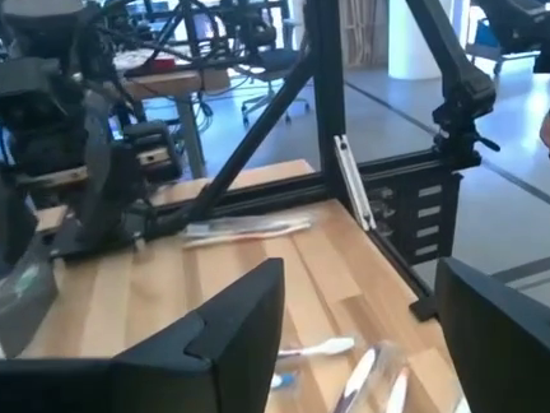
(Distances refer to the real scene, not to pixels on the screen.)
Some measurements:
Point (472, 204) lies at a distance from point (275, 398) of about 210.4 cm.
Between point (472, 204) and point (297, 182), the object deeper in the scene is point (472, 204).
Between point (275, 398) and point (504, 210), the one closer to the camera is point (275, 398).
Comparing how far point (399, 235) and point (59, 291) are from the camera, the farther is point (399, 235).
